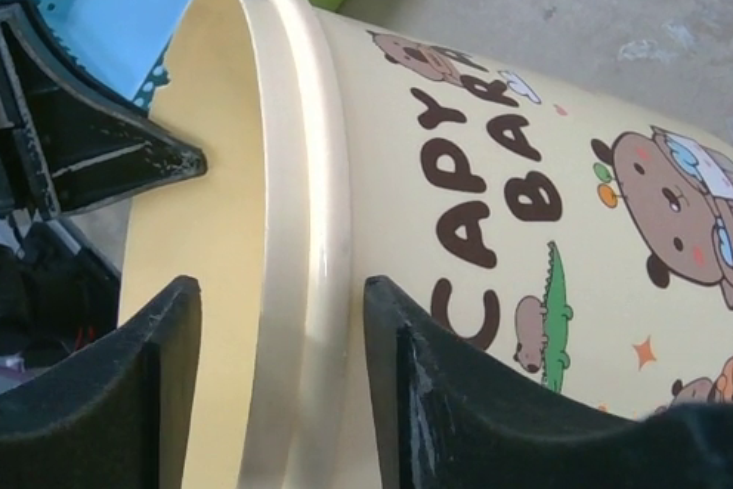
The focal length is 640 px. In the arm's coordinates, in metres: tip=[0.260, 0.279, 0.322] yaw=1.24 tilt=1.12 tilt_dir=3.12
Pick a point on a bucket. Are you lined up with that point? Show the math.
Bucket: pixel (587, 234)
Where the gripper would land if lowered straight down: (281, 287)
Offset right in the image: about 0.055 m
Offset up in the image: about 0.018 m
Image right, in the arm's axes = (cos(yaw), sin(yaw)) = (cos(1.24), sin(1.24)) = (0.325, 0.946)
Image up, in the arm's axes = (-sin(yaw), cos(yaw)) = (-0.946, 0.325)
Move = offset right * image right + offset up * image up = 0.055 * (0.325, 0.946) + 0.018 * (-0.946, 0.325) = (0.001, 0.058) m
New position = tip + move = (0.260, 0.279) + (0.001, 0.058) = (0.261, 0.337) m
Length of the move = sqrt(0.001^2 + 0.058^2) = 0.058 m
Lined up (within 0.02 m)? 0.058 >= 0.02, so no
